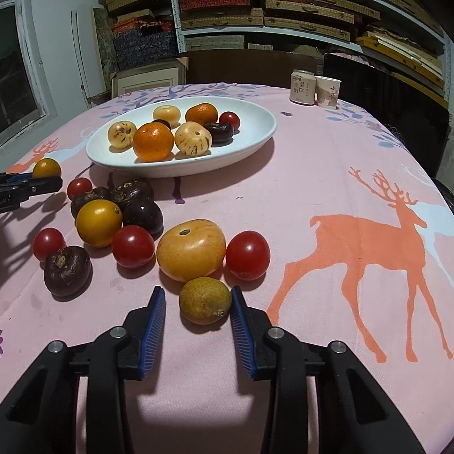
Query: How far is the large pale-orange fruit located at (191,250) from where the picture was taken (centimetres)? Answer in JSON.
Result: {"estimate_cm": 12.2}
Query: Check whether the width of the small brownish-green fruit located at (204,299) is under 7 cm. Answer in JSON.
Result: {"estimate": true}
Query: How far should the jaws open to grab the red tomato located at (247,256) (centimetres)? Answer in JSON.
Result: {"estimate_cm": 2.8}
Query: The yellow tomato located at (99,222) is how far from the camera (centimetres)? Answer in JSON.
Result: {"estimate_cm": 14.6}
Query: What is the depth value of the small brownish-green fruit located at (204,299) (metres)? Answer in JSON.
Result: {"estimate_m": 0.108}
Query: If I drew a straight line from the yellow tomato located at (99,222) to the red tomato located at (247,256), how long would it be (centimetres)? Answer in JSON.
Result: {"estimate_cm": 10.6}
